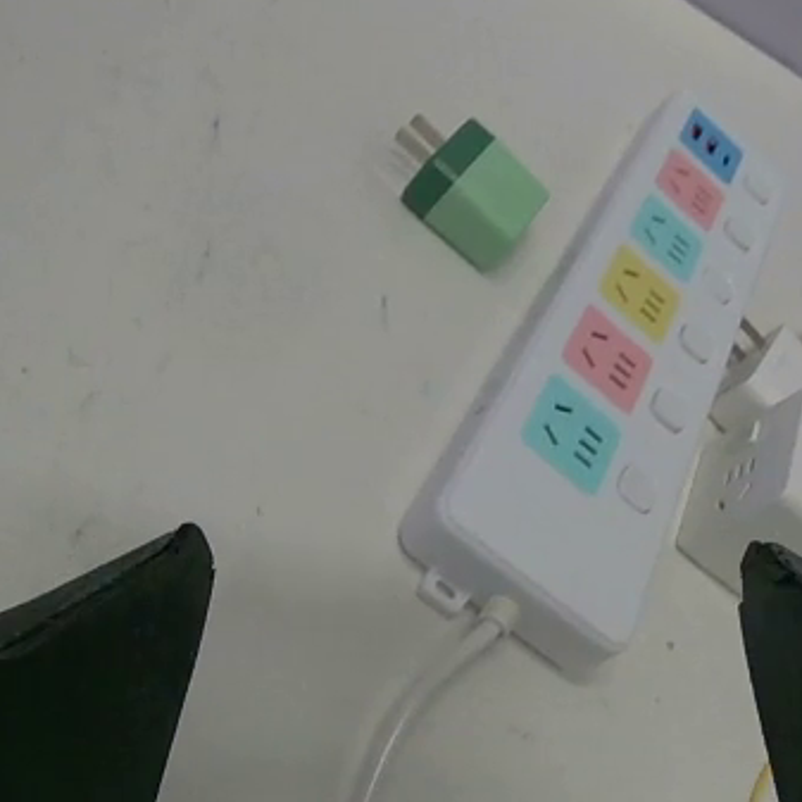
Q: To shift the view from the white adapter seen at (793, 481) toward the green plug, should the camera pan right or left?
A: left
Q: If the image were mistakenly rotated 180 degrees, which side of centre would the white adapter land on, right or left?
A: left
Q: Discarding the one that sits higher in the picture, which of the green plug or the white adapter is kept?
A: the white adapter
